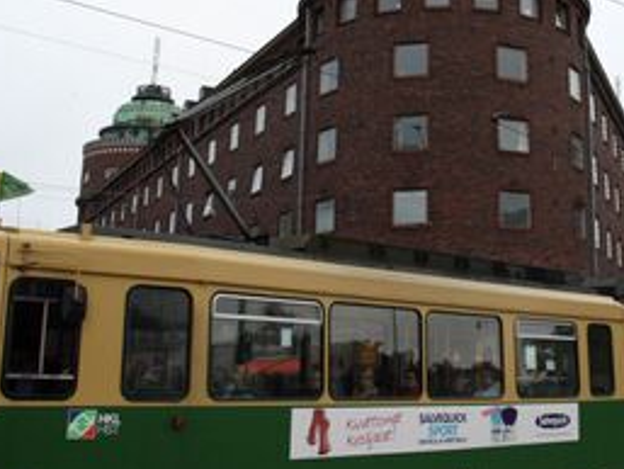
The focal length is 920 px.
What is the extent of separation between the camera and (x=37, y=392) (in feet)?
28.0

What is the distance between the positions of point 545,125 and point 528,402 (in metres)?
21.0

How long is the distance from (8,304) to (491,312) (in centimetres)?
596

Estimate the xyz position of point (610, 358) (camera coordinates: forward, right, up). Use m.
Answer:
(13.63, 4.52, -1.89)

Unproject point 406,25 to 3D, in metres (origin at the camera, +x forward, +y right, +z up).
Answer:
(31.84, 3.33, 7.35)

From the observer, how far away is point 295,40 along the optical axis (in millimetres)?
40191

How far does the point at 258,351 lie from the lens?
9.75m

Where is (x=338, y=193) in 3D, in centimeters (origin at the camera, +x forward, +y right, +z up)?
(3249, 99, 147)

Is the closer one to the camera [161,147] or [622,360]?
[622,360]

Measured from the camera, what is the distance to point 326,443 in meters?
10.1

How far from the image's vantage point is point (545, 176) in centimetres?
3113

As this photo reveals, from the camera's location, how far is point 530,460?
12.2 meters

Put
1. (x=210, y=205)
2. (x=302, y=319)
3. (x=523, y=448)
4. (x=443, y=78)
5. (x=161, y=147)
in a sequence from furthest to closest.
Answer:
(x=161, y=147) → (x=210, y=205) → (x=443, y=78) → (x=523, y=448) → (x=302, y=319)

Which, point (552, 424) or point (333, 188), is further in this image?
point (333, 188)

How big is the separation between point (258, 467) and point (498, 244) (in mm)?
21646

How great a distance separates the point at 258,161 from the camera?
4094 centimetres

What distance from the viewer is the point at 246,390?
377 inches

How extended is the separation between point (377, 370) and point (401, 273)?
1.30 meters

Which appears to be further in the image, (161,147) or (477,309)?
(161,147)

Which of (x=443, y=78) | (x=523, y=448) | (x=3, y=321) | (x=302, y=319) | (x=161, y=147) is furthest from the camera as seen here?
(x=161, y=147)

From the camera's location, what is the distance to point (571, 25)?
33.7 meters

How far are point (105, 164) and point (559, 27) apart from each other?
173 ft

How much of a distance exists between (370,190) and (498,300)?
19.5m
